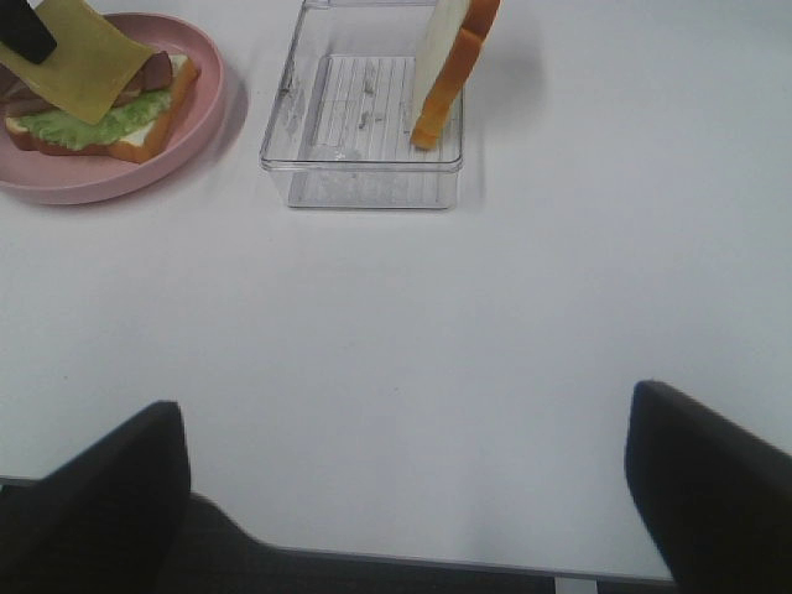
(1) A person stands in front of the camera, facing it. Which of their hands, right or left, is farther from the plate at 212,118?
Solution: Left.
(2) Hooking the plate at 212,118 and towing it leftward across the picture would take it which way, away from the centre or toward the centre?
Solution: Away from the centre.
